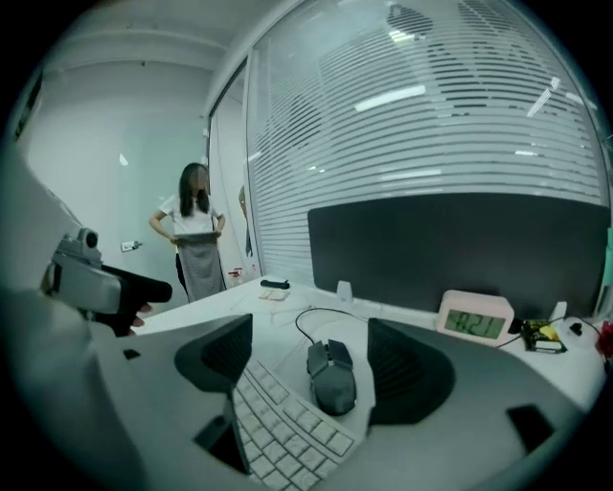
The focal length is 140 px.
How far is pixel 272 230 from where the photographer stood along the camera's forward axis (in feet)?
2.01

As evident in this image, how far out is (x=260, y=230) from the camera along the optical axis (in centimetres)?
67.6

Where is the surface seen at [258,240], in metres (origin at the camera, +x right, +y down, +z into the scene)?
(-0.240, -0.028, 0.680)

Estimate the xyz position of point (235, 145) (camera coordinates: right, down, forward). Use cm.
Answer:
(-91.7, -127.7, 150.0)

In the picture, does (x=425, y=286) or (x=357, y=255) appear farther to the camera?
(x=357, y=255)

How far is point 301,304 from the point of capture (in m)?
0.38

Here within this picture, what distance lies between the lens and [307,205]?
0.47 meters

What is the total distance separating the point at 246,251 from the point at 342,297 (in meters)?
0.89

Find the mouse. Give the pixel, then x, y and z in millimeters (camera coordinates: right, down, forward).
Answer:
(331, 375), at (30, 158, 140)

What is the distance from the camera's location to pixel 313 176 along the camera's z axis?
0.44 meters

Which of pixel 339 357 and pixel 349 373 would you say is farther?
pixel 339 357

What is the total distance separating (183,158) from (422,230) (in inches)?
74.70

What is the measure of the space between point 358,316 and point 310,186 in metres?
0.40

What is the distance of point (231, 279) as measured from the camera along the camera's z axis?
150.6 cm

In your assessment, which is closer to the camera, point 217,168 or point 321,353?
point 321,353

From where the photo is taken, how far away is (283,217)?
554 millimetres

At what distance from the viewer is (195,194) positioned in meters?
0.94

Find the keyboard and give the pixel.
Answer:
(286, 432)

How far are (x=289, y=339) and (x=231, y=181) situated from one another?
184.4cm
